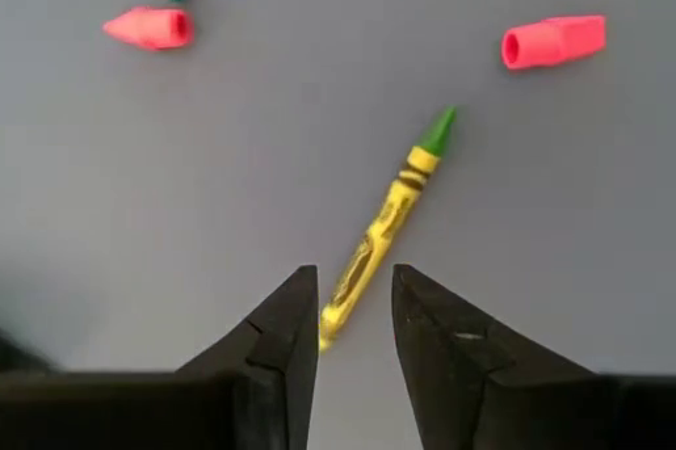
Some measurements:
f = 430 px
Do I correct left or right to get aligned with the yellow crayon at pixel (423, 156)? right
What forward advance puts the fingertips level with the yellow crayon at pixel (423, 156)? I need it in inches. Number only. 1.0
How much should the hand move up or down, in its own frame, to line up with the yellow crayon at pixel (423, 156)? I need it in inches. 1.1 up
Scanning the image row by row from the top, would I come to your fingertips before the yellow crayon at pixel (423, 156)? no
